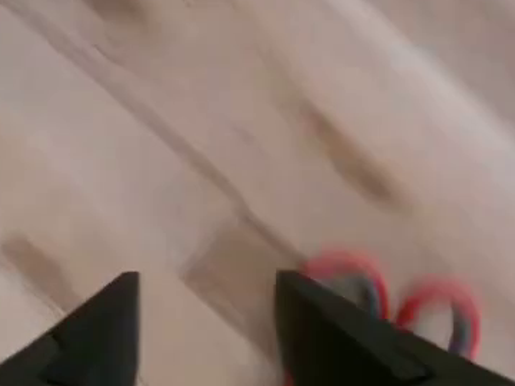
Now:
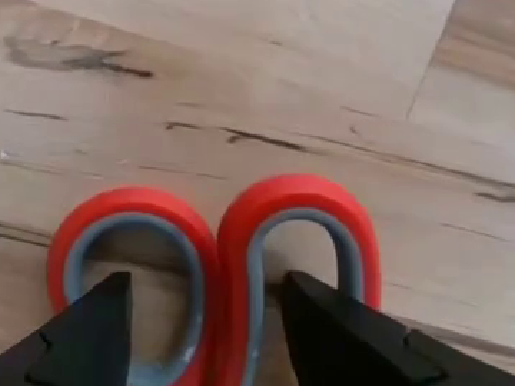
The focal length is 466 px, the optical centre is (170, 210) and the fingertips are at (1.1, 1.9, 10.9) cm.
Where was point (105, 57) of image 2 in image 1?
[359, 167]
